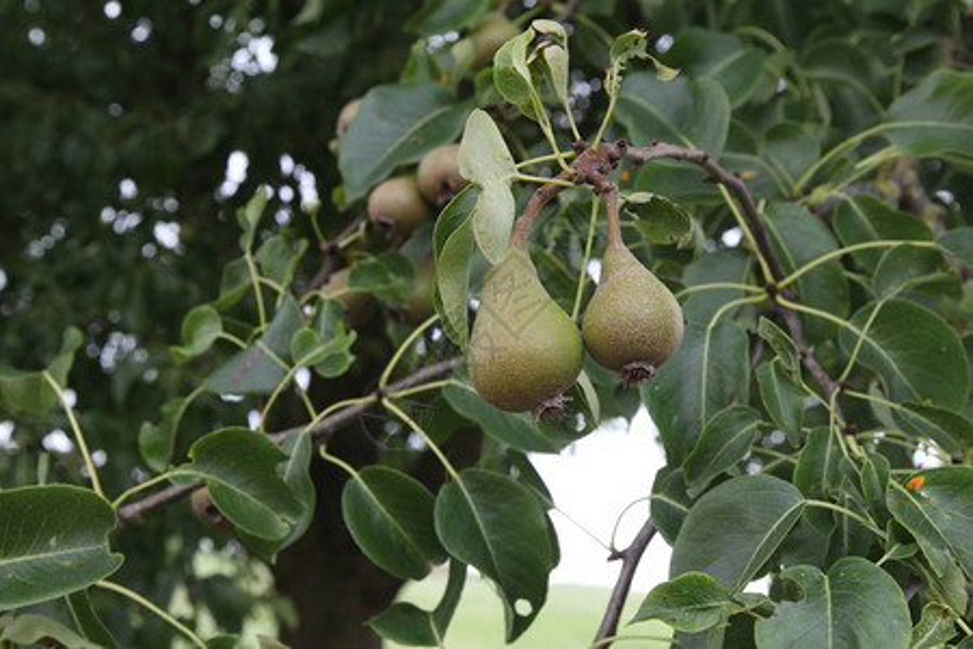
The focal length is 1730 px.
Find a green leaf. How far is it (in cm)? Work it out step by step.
Position in the image: (500, 539)
Opposite edges: (463, 472), (537, 613)
Apparent size = √((537 - 463)² + (613 - 472)²) = 159 px
Real size ≈ 6.7 cm
Distance = focal length · real size / apparent size = 1730 · 6.7 / 159 = 72.9 cm
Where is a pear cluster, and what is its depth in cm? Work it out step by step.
Position in the image: (554, 342)
Opposite edges: (470, 353), (680, 308)
Apparent size = √((680 - 470)² + (353 - 308)²) = 215 px
Real size ≈ 7.2 cm
Distance = focal length · real size / apparent size = 1730 · 7.2 / 215 = 57.9 cm
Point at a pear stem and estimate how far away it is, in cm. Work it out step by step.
Position in the image: (612, 217)
Opposite edges: (612, 184), (615, 245)
Apparent size = √((615 - 612)² + (245 - 184)²) = 61 px
Real size ≈ 2.0 cm
Distance = focal length · real size / apparent size = 1730 · 2.0 / 61 = 56.7 cm
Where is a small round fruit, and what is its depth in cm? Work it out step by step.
Position in the image: (396, 206)
Opposite edges: (372, 221), (418, 191)
Apparent size = √((418 - 372)² + (221 - 191)²) = 55 px
Real size ≈ 2.8 cm
Distance = focal length · real size / apparent size = 1730 · 2.8 / 55 = 88.1 cm
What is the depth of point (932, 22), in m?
1.028
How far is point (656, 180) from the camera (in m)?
0.810
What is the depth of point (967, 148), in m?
0.832
